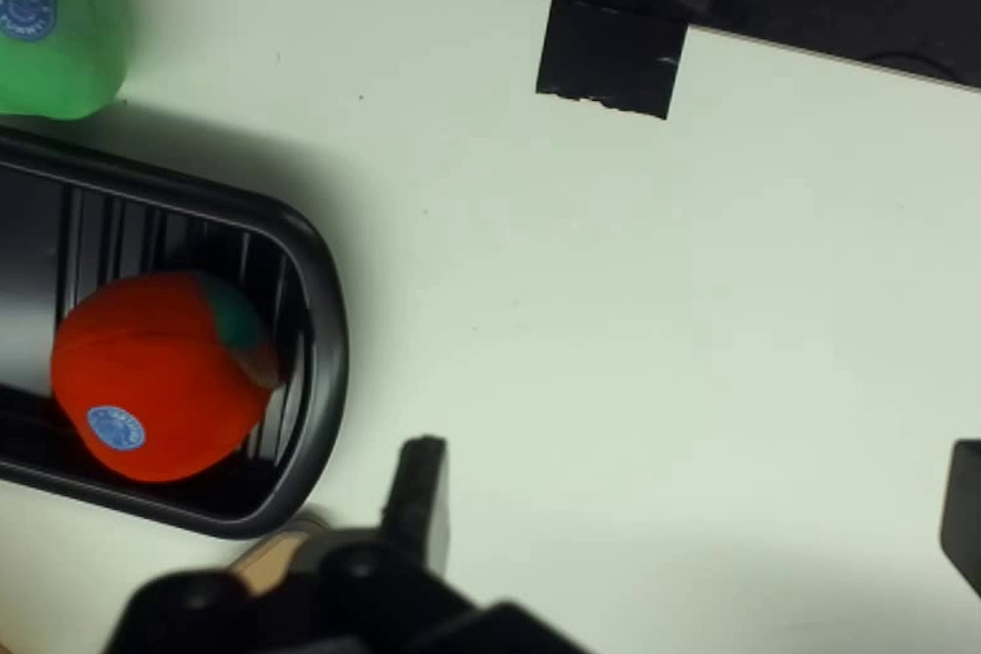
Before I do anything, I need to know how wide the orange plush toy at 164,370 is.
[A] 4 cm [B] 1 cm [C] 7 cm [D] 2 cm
C
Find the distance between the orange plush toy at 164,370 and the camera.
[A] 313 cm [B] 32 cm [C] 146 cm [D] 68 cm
B
